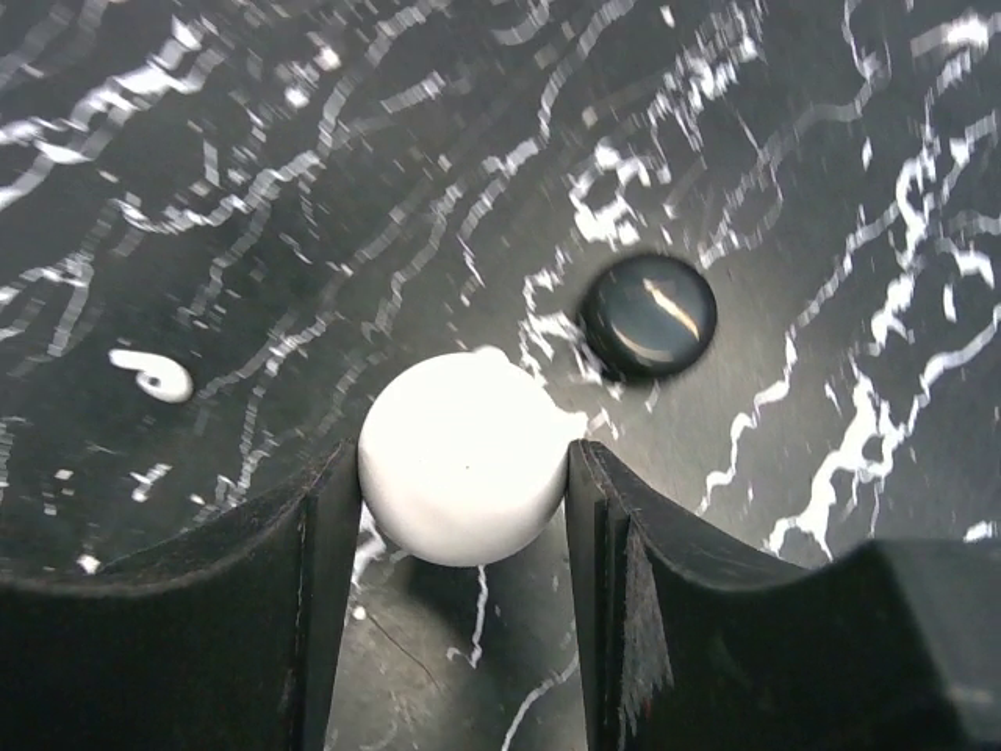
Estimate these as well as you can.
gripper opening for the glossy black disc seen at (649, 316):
47 mm
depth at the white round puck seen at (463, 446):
134 mm
